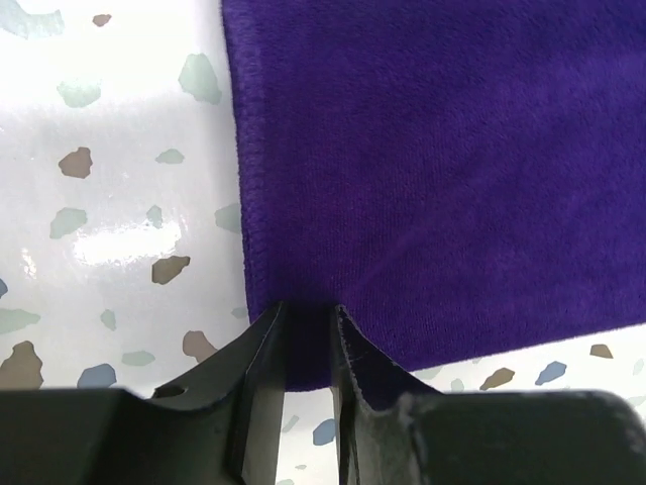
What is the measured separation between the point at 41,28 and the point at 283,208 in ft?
0.284

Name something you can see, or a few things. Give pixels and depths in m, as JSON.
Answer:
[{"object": "purple towel", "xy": [434, 172], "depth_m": 0.147}]

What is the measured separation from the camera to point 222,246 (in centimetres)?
14.3

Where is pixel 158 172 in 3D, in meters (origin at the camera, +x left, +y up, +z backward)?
(0.057, 0.024, -0.130)

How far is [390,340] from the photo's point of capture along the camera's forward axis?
164 millimetres

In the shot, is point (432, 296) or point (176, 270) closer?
point (176, 270)

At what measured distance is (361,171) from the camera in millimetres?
142

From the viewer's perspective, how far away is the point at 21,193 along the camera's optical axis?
4.85 inches

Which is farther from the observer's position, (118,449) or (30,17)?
(30,17)

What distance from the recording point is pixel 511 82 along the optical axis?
142 millimetres

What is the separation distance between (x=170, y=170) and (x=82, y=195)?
29 millimetres

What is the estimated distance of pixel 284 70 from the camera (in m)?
0.126

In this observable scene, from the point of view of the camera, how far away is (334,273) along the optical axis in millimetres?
150

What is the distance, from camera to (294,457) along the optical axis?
183 millimetres

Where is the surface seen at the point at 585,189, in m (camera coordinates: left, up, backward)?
(-0.107, 0.024, -0.163)

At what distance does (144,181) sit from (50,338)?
0.223 ft

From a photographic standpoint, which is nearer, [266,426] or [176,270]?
[266,426]

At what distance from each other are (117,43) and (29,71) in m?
0.026
